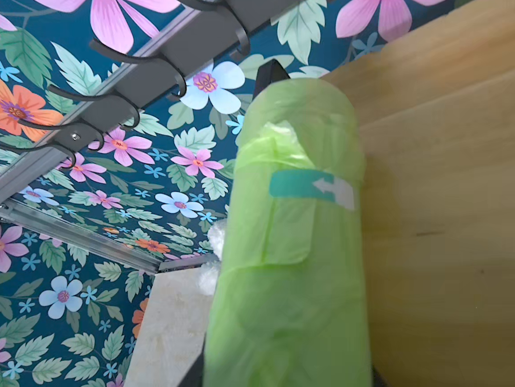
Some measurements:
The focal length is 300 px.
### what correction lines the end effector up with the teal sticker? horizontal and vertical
0.0 inches right, then 2.0 inches up

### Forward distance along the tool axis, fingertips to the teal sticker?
approximately 0.8 inches

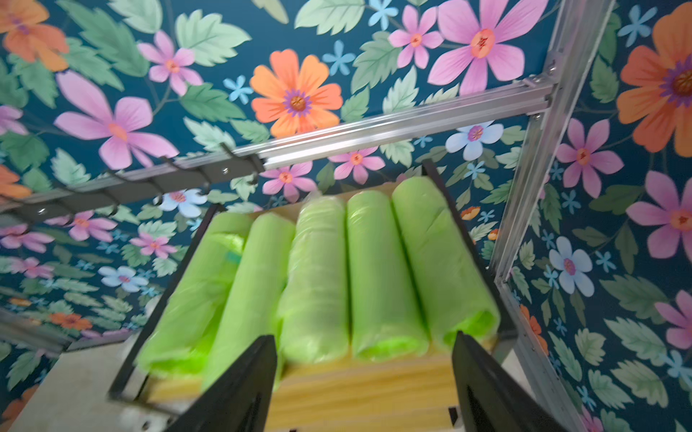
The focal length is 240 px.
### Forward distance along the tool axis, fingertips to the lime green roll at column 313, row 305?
approximately 2.5 inches

